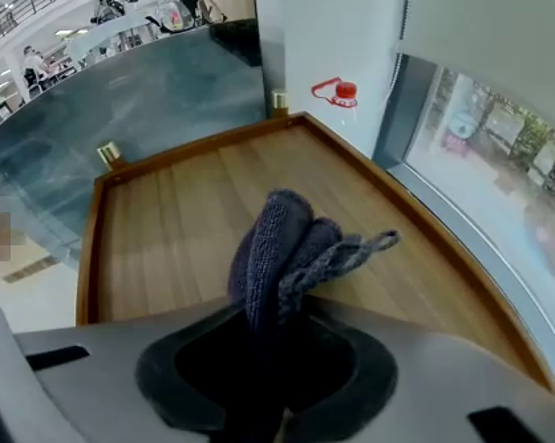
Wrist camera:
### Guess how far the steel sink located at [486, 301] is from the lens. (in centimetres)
Not in this picture

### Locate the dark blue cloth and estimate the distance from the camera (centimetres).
[280, 251], 9.1 cm

